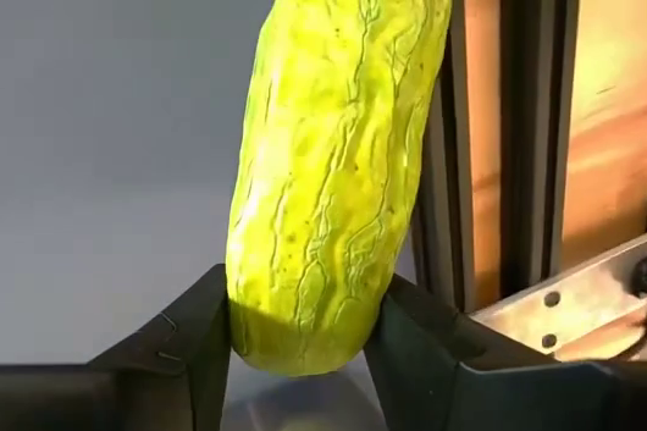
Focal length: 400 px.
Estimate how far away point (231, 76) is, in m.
0.155
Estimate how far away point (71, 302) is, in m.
0.169
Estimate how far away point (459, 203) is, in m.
0.183
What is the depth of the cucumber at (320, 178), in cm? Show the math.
Physical size ≈ 3.5 cm
Endpoints: (240, 164), (415, 196)
Apparent size = sqrt((415 - 240)^2 + (196 - 164)^2) = 178 px
Depth = focal length * physical size / apparent size = 400 * 3.5 / 178 = 7.9 cm
